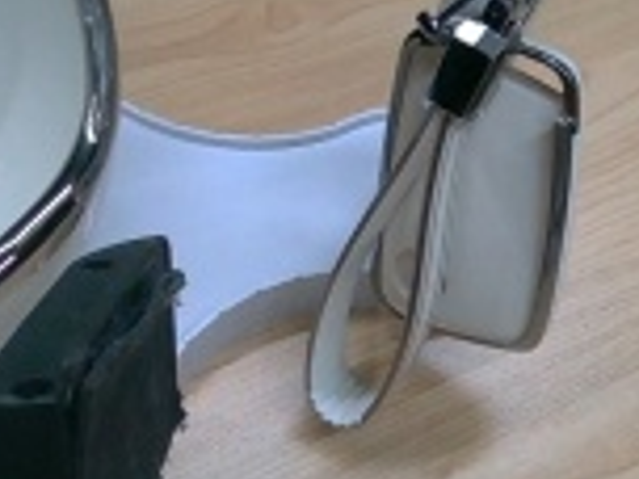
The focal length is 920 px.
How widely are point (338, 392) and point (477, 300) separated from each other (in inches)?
1.49

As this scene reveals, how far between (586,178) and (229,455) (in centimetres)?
13.5

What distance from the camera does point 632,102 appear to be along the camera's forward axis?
0.29 meters

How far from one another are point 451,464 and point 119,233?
9.3cm

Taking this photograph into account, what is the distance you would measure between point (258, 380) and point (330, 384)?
18mm

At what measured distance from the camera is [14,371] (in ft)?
0.24

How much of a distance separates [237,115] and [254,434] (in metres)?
0.10

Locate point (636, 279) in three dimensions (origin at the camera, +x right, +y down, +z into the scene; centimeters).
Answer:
(8.5, 1.1, 24.4)

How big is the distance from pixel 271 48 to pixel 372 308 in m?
0.10

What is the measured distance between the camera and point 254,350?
21.5 centimetres

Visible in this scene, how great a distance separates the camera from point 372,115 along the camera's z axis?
248 mm

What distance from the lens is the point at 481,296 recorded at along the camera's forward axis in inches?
7.50

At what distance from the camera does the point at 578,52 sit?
0.987ft

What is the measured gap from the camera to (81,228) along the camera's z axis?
0.506 ft

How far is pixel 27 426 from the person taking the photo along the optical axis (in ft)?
0.23

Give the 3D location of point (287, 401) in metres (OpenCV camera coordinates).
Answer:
(-0.007, 0.037, 0.208)

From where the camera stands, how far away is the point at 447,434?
208 mm

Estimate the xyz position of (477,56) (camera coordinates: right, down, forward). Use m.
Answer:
(0.027, -0.031, 0.157)
